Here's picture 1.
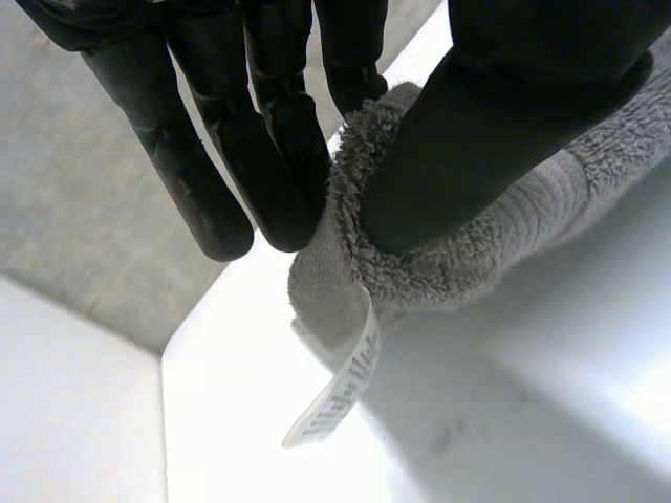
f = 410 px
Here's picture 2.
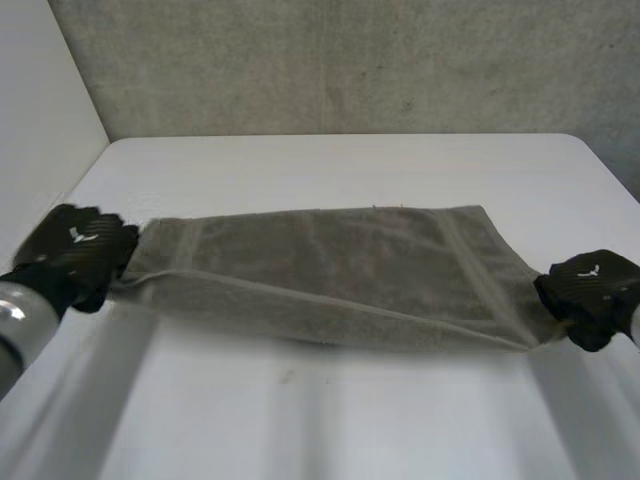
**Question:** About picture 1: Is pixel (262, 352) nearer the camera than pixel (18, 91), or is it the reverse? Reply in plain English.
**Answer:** Checking pixel (262, 352) against pixel (18, 91), the one with less depth is pixel (262, 352).

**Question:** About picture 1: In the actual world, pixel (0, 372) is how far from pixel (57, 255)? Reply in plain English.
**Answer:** The real-world distance between pixel (0, 372) and pixel (57, 255) is approximately 23.9 cm.

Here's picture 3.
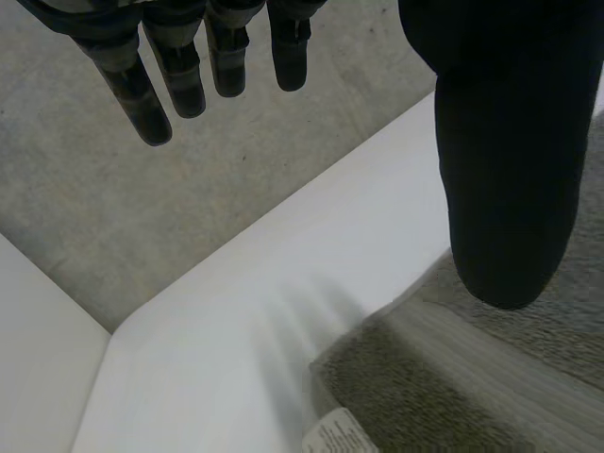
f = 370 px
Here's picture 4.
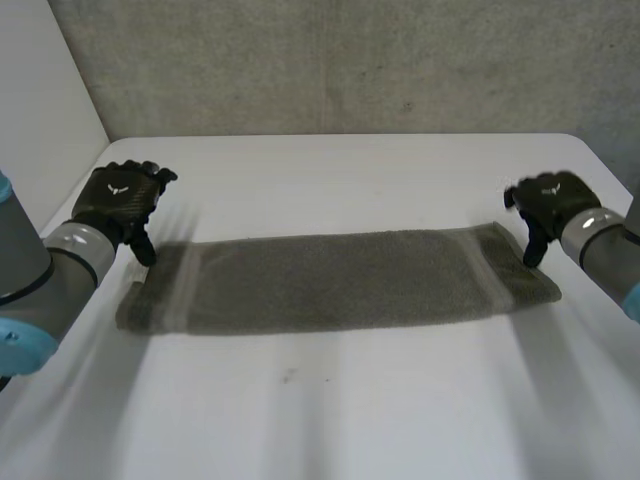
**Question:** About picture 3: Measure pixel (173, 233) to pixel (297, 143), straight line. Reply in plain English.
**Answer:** The 3D distance between pixel (173, 233) and pixel (297, 143) comes to 26.4 cm.

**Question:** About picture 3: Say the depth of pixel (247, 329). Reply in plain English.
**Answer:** Pixel (247, 329) sits 39.6 cm from the camera.

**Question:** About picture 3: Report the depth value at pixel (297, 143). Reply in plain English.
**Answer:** In camera coordinates, pixel (297, 143) has a depth of 65.1 cm.

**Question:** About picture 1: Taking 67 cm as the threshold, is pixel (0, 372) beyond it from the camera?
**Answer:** No.

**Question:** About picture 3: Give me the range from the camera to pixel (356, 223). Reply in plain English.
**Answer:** Looking through the camera, pixel (356, 223) is about 45.5 cm away.

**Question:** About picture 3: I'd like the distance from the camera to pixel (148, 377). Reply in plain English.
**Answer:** The distance between the camera and pixel (148, 377) comes out to 42.8 cm.

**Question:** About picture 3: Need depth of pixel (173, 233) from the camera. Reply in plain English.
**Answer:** As far as I can tell, pixel (173, 233) is 62.5 cm from the camera.

